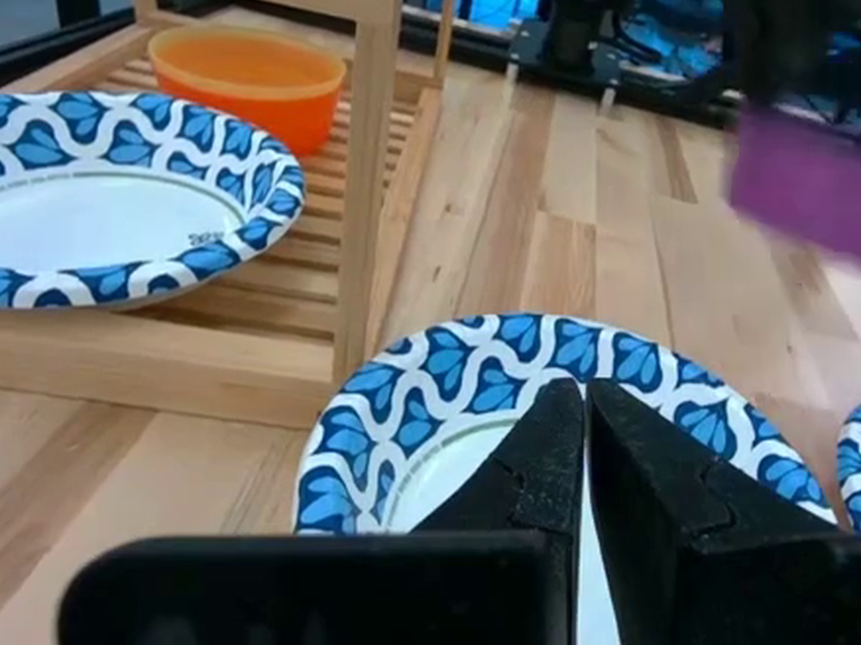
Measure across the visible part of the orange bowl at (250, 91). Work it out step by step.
True size: about 12.3 cm
Opposite edges: (161, 31), (333, 113)
Size in pixels = sqrt((333 - 161)^2 + (113 - 31)^2) = 191 px
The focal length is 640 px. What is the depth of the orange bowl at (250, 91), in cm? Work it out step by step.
Distance = focal length * true size / size in pixels = 640 * 12.3 / 191 = 41.2 cm
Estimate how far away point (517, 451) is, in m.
0.077
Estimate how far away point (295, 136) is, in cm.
40.4
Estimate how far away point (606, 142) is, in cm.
61.8
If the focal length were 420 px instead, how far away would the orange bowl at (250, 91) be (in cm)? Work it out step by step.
Distance = focal length * true size / size in pixels = 420 * 12.3 / 191 = 27.0 cm
